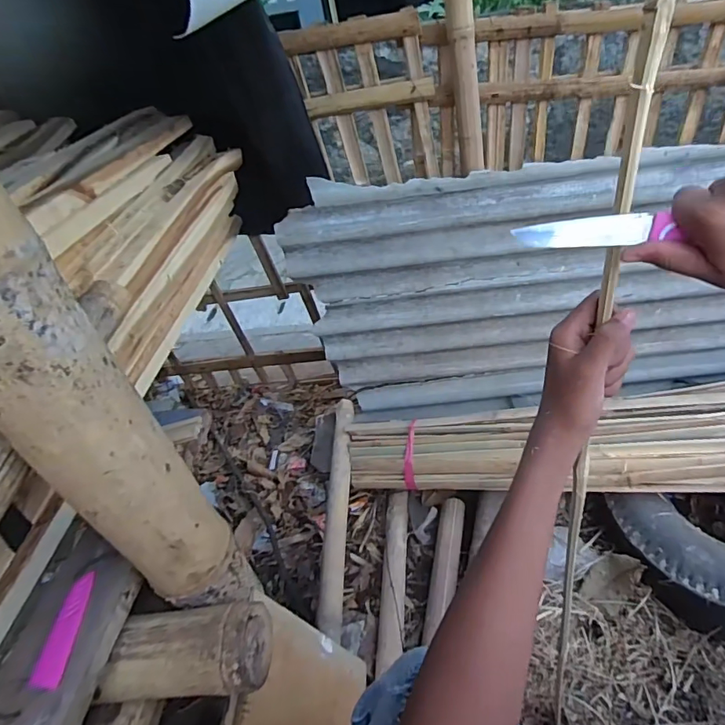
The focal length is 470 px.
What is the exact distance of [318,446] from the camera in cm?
126.5

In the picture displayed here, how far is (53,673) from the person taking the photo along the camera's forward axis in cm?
47.0

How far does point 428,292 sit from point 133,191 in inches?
22.79

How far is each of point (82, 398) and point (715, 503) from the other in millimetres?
1107

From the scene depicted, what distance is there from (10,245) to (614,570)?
991 millimetres

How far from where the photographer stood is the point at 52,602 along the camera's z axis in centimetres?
52.1

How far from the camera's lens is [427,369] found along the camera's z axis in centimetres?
113.5

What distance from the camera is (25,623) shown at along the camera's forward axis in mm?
529

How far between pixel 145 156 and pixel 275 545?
82.9cm

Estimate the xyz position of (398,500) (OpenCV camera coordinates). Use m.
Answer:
(0.094, 0.312, 1.111)

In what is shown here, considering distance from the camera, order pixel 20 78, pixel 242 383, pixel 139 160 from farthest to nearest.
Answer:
pixel 242 383, pixel 20 78, pixel 139 160

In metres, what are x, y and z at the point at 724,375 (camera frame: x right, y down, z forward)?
(0.863, 0.029, 1.020)

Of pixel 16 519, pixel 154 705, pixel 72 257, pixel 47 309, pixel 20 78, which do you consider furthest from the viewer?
pixel 20 78

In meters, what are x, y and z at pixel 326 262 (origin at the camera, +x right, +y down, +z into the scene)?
(-0.071, -0.223, 1.032)

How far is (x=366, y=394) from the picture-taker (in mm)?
1200

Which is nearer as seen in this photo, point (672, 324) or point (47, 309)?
point (47, 309)

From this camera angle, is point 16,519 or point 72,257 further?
point 72,257

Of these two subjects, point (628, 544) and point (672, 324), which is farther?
point (672, 324)

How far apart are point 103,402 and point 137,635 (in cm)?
27.9

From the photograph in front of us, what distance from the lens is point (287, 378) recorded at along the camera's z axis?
1.505m

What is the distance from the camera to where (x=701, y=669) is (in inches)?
29.84

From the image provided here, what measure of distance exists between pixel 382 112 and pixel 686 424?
2.945 ft

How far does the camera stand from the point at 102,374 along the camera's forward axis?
1.242 ft
